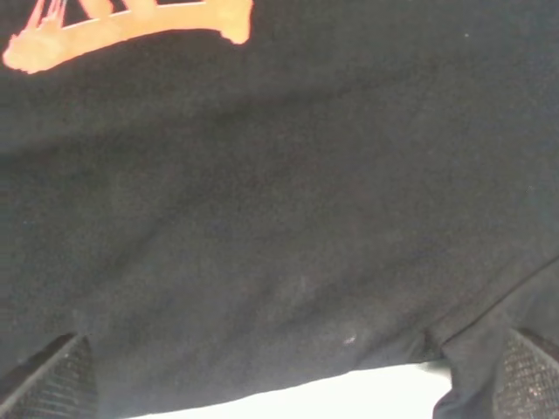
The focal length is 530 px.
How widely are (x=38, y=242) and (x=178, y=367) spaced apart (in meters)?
0.060

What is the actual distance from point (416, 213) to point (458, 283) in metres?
0.028

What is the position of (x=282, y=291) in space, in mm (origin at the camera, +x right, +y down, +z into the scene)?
(0, 27, 173)

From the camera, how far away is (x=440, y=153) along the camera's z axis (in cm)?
16.9

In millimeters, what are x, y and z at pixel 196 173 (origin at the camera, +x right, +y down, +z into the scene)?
(-27, -12, 170)

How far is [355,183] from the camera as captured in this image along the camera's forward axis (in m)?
0.173

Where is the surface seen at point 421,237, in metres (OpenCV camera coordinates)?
(0.045, 0.009, 0.171)

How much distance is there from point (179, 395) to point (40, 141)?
0.093 m

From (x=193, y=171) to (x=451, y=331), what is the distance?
3.94 inches

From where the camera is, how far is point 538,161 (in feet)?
0.552

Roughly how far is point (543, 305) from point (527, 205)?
0.035 meters

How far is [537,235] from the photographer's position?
0.568ft

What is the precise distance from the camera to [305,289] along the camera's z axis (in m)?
0.173

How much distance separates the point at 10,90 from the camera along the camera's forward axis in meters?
0.158

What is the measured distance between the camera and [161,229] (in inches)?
6.81

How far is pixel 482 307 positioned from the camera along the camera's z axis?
17.7 centimetres

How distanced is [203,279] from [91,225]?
39 millimetres

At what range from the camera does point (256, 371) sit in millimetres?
178
